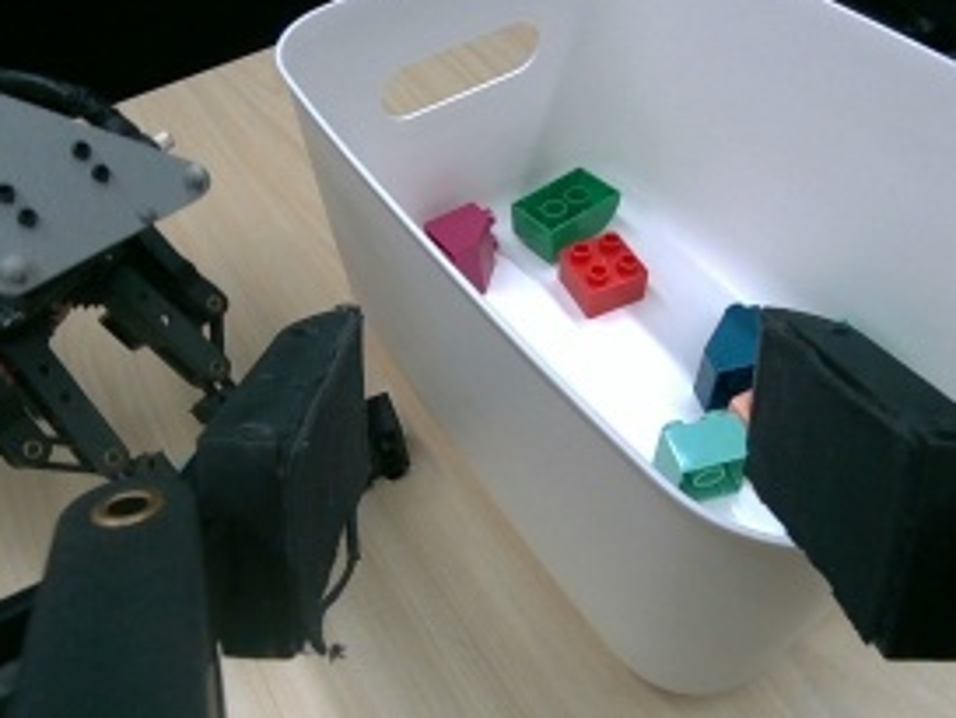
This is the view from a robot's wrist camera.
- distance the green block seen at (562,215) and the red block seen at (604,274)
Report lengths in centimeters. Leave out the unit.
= 4.3
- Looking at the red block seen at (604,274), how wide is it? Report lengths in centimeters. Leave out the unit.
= 3.7
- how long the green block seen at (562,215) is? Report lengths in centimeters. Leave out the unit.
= 5.4
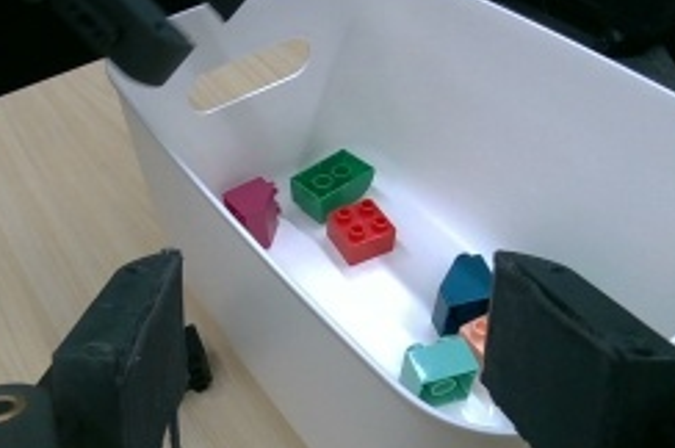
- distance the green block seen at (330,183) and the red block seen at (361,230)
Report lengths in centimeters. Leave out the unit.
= 4.3
